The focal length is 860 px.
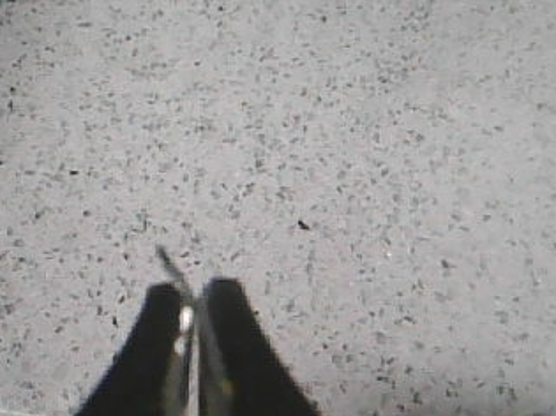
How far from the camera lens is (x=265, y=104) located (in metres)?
0.279

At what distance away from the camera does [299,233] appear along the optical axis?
0.866ft

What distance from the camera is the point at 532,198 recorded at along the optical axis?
27.2cm

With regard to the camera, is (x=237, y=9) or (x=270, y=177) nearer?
(x=270, y=177)

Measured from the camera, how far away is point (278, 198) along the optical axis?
10.54 inches

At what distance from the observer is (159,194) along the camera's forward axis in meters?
0.266

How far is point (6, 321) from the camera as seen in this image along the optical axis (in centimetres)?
25.0

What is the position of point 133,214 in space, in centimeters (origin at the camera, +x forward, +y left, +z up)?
(26.3, 4.4, -0.2)

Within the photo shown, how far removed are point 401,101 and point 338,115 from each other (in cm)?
2.1

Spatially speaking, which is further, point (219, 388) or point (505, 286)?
point (505, 286)

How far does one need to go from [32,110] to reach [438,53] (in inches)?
5.31

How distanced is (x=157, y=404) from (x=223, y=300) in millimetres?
26

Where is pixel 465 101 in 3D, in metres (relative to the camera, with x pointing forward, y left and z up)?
(0.282, -0.060, 0.035)

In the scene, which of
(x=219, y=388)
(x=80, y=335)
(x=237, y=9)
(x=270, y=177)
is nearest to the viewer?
(x=219, y=388)

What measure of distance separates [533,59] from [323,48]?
6.8 cm

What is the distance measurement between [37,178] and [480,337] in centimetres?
13.9

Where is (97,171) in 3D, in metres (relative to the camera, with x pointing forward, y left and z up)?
(0.267, 0.056, 0.011)

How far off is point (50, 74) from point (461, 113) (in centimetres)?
13.4

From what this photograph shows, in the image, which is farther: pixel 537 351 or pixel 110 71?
pixel 110 71

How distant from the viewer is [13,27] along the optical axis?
0.284 m

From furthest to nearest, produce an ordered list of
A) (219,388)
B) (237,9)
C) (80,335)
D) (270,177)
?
1. (237,9)
2. (270,177)
3. (80,335)
4. (219,388)

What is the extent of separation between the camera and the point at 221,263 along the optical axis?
0.852 ft

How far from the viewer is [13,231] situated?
0.849 feet
